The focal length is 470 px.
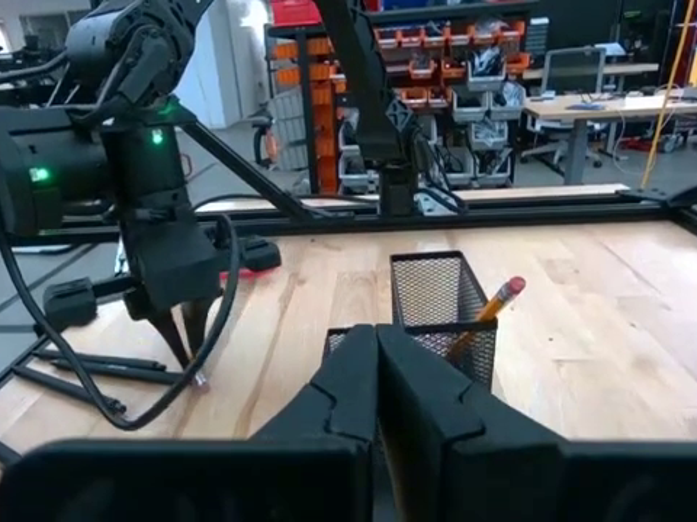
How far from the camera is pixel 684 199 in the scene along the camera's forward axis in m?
0.627

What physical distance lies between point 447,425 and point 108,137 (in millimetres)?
318

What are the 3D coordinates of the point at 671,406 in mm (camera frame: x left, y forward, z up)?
(-220, 330, -100)

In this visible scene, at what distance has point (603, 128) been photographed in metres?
3.632

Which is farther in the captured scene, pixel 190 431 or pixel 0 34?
pixel 0 34

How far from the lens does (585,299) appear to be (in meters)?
0.466

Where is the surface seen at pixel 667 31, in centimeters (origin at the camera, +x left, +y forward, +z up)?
(-236.0, 360.0, 170.7)

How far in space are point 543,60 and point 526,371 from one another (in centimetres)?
375.4

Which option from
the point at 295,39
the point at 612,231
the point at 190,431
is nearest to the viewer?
the point at 190,431

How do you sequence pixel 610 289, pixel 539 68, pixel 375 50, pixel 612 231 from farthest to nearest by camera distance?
1. pixel 539 68
2. pixel 612 231
3. pixel 375 50
4. pixel 610 289

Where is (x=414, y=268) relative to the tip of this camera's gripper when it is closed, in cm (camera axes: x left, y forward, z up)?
(-3.8, 21.0, 1.4)

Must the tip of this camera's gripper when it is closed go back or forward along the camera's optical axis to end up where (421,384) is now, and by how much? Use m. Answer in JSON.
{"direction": "back", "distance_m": 0.036}

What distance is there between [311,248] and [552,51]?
358.5 centimetres

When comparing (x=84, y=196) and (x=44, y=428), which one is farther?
(x=44, y=428)

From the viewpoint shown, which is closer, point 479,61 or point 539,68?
point 479,61

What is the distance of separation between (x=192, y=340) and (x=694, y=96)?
238.8cm

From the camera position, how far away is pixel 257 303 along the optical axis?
1.636 ft

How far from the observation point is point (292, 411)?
6.6cm

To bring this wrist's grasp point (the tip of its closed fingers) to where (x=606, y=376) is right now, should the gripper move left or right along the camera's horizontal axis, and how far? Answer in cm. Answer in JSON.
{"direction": "right", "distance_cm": 18.9}

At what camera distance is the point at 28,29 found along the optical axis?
3665 millimetres

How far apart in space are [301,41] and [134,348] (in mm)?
2334

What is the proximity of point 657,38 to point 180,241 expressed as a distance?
14.433 feet

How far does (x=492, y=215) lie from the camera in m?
0.652

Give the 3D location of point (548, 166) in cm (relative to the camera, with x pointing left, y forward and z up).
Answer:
(-142.0, 343.3, 67.8)

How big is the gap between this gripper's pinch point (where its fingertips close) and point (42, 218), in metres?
0.260

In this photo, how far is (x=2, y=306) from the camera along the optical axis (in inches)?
88.54

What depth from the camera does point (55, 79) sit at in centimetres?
33.0
